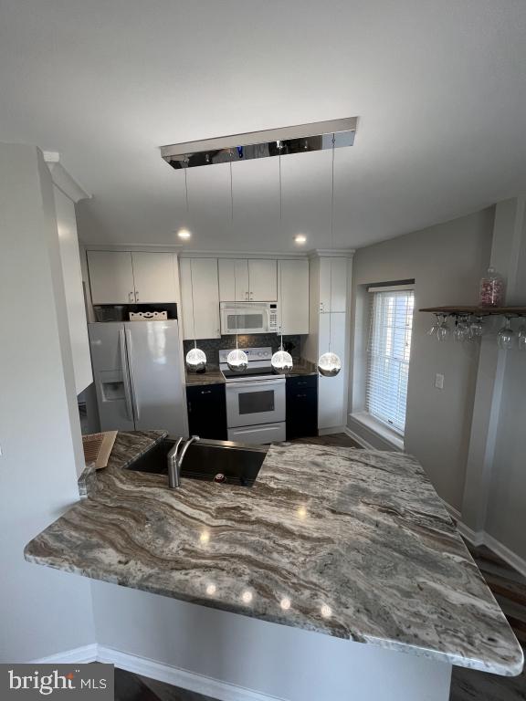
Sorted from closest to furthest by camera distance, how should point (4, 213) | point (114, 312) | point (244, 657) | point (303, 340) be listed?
1. point (4, 213)
2. point (244, 657)
3. point (114, 312)
4. point (303, 340)

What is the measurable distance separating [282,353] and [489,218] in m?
1.75

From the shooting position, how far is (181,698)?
1.34 m

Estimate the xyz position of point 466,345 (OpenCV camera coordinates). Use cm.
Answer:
(154, -4, 220)

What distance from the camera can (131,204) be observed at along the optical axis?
1.83 m

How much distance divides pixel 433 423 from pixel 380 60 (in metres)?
2.56

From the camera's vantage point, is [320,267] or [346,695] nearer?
[346,695]

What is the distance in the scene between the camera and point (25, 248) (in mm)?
1115

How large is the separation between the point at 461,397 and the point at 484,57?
2124mm

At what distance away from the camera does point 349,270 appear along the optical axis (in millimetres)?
3643

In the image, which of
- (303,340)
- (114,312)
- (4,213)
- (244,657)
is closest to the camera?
(4,213)

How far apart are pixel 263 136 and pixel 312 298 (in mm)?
2754

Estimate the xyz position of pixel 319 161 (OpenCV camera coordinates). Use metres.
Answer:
(0.25, -0.84, 1.29)

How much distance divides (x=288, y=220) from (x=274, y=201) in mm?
466

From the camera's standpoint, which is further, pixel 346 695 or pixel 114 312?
pixel 114 312

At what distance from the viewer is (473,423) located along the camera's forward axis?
2.11 m

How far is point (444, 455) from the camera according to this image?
96.3 inches

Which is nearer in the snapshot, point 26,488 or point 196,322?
point 26,488

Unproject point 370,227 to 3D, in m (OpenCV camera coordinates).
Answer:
(0.93, -1.06, 2.51)

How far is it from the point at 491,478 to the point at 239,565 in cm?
205

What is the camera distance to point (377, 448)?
3324 mm

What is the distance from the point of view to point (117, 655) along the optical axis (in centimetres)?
145

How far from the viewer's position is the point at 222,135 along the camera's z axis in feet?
3.64
